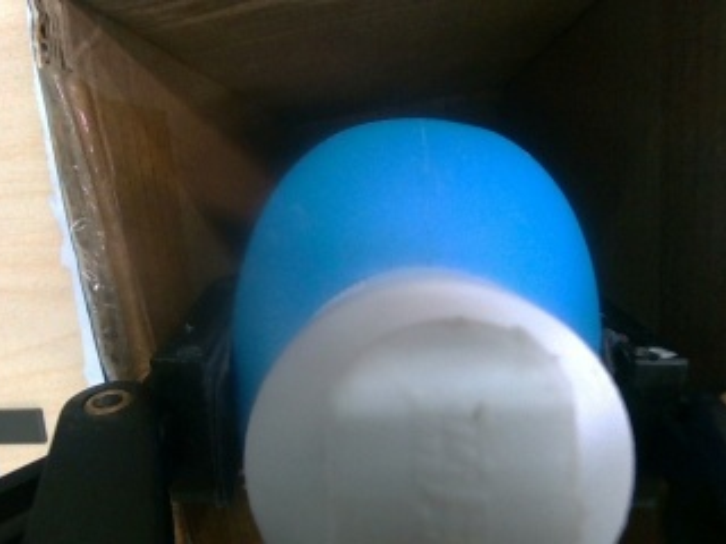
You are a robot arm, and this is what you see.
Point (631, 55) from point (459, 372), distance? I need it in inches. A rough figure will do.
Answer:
3
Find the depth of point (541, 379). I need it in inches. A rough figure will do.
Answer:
2
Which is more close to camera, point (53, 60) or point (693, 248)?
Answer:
point (53, 60)
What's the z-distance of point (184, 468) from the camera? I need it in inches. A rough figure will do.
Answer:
3
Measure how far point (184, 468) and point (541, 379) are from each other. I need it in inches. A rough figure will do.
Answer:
2
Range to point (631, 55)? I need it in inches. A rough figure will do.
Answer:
4
